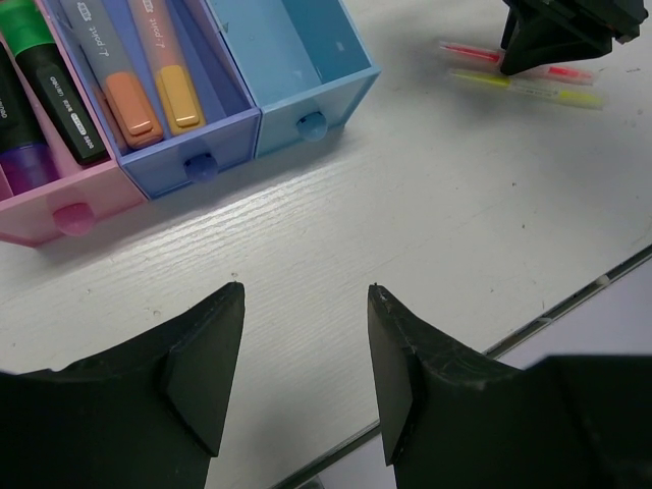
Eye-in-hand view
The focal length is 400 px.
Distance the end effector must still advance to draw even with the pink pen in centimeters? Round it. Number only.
25

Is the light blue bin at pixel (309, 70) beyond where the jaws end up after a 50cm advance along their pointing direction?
no

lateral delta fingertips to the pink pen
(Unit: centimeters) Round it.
23 right

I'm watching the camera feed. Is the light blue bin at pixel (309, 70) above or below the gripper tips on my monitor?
above

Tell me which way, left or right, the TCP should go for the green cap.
left

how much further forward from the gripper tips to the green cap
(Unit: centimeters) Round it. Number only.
17

